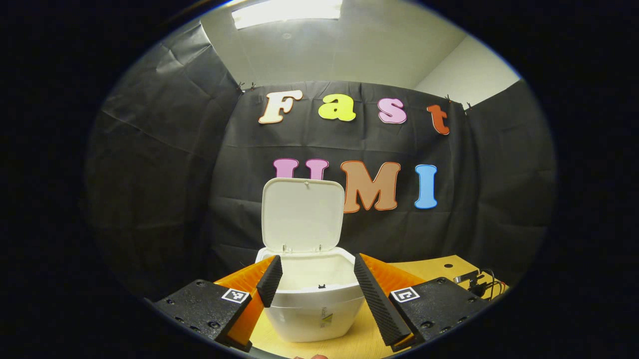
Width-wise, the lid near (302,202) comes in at 18.2 centimetres.
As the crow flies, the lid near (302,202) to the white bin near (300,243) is 10.8 centimetres.
